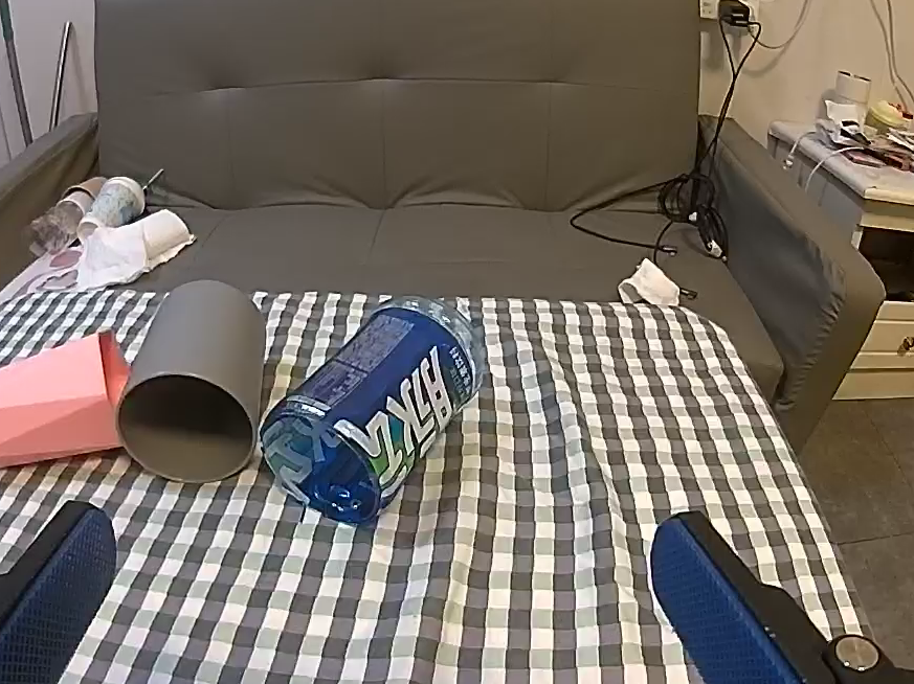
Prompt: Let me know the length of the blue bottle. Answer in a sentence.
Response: The maximum extent of the blue bottle is roughly 4.8 inches.

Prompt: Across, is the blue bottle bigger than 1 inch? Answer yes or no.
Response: Yes.

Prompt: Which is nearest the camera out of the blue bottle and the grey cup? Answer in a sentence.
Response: Of the blue bottle and the grey cup, the shallower in depth is the blue bottle.

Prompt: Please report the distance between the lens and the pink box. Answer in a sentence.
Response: The z-distance from the camera to the pink box is 11.8 inches.

